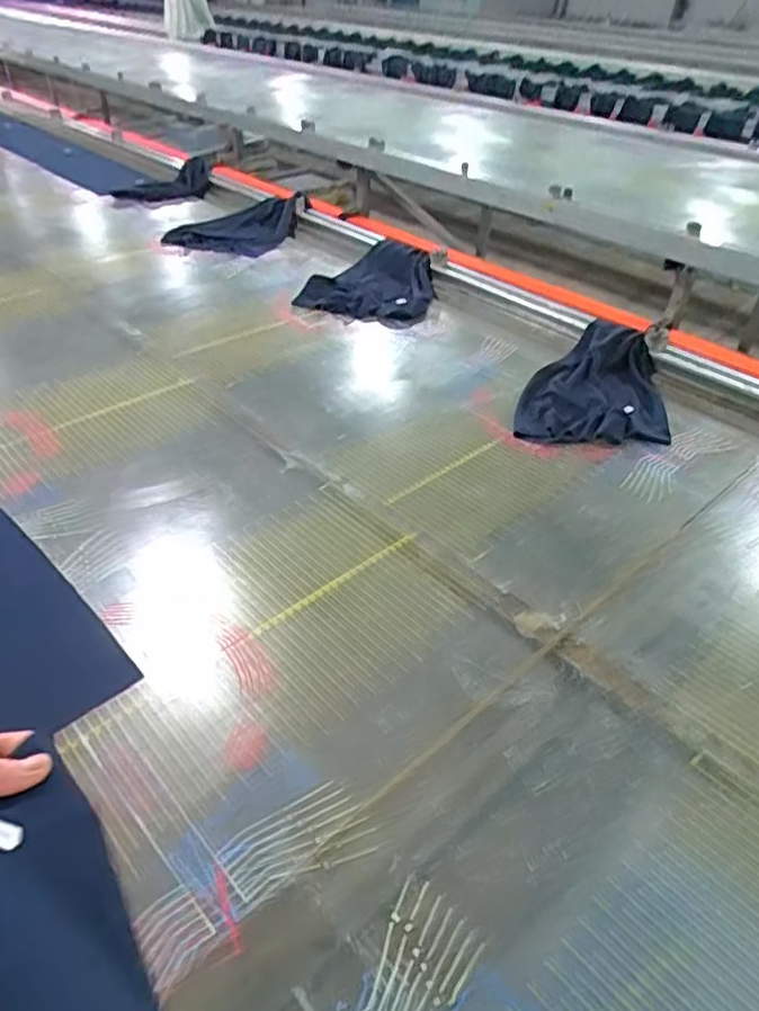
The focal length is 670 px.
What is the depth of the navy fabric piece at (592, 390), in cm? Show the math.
Endpoints: (513, 417), (667, 417)
True size ≈ 25.2 cm
Size in pixels = 667 − 513 = 154 px
Distance from the camera = focal length × true size ÷ size in pixels = 670 × 25.2 ÷ 154 = 109.6 cm
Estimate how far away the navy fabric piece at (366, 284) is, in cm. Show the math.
Endpoints: (311, 276), (435, 297)
True size ≈ 26.6 cm
Size in pixels = √((435 − 311)² + (297 − 276)²) = 126 px
Distance from the camera = focal length × true size ÷ size in pixels = 670 × 26.6 ÷ 126 = 141.4 cm
